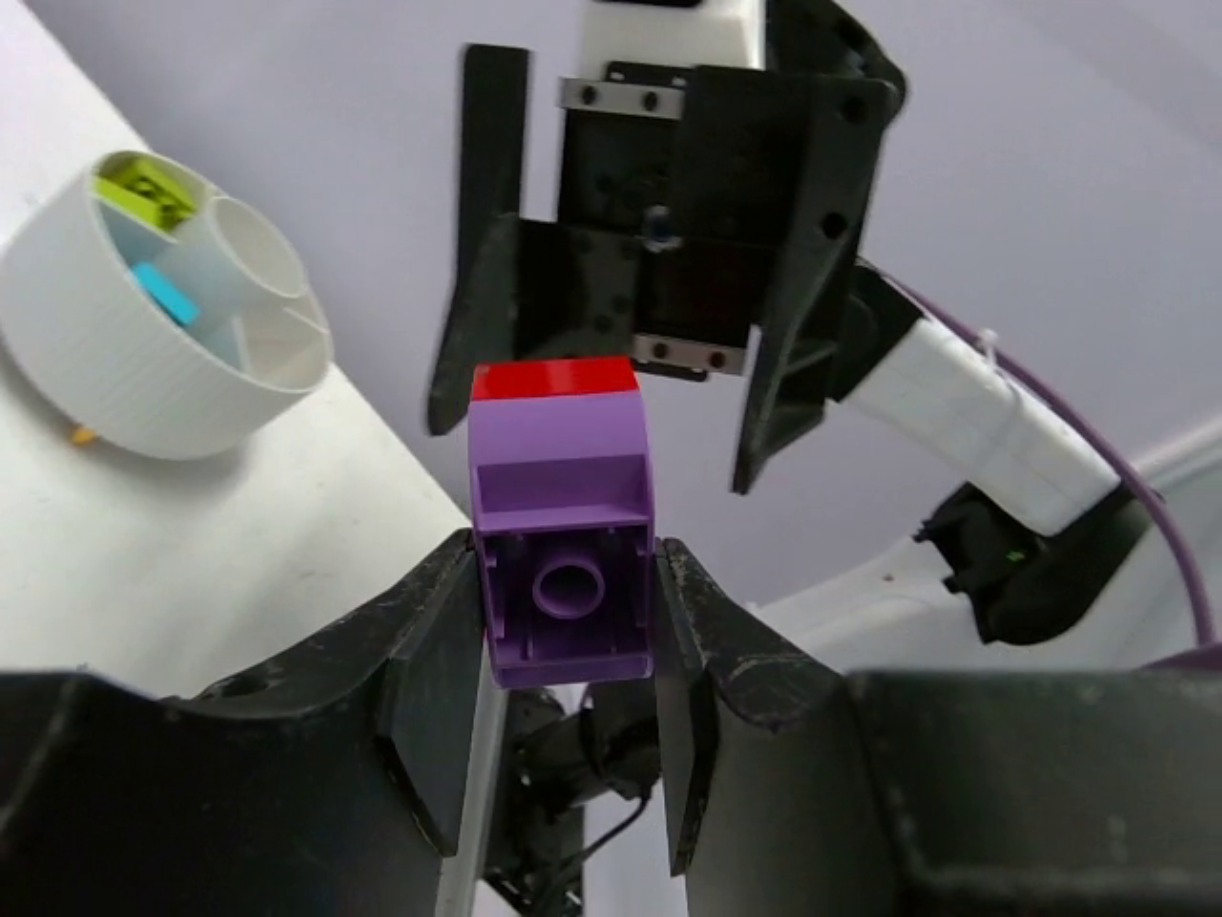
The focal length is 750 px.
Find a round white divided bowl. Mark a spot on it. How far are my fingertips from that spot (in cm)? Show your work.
Where the fingertips would meet: at (569, 550), depth ~ 14.9 cm
Round white divided bowl: at (163, 316), depth ~ 33.1 cm
Forward = object depth - fingertip depth = 33.1 - 14.9 = 18.2 cm
Right of the fingertips ~ -18.8 cm
Down from the fingertips ~ -8.3 cm
Total distance = sqrt(forward**2 + right**2 + down**2) = sqrt(18.2**2 + (-18.8)**2 + (-8.3)**2) = 27.5 cm
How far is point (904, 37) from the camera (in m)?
0.587
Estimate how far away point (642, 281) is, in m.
0.254
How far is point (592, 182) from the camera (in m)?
0.249
